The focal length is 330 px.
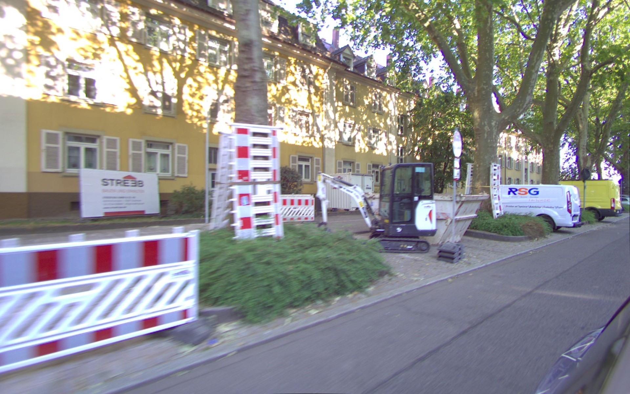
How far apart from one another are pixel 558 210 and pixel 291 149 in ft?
45.8

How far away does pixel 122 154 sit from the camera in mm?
14594

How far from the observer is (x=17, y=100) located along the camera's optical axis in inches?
484

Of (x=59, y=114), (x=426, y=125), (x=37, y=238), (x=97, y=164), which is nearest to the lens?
(x=37, y=238)

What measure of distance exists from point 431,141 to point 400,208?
72.9 ft

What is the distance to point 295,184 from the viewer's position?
1794cm

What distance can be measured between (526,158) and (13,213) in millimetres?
59029

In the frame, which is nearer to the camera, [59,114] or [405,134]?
[59,114]

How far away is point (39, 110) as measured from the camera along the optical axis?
41.8 ft

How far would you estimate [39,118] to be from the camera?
1273 centimetres

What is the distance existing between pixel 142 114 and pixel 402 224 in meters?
12.9

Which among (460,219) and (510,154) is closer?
(460,219)

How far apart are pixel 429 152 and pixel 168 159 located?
824 inches

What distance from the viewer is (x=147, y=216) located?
595 inches

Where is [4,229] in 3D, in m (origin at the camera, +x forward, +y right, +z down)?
(9.63, -9.07, 1.03)

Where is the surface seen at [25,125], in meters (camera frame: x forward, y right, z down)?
(12.42, -10.90, -2.49)

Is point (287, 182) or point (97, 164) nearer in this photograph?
point (97, 164)

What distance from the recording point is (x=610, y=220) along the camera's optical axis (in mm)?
19316

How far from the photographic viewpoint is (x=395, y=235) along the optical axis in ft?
28.9

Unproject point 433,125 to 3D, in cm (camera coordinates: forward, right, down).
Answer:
(2862, 1081, -570)

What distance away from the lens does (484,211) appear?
1255 centimetres

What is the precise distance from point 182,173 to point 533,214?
15.5 metres

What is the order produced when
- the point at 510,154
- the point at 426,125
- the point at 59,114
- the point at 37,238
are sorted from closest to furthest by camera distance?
the point at 37,238, the point at 59,114, the point at 426,125, the point at 510,154
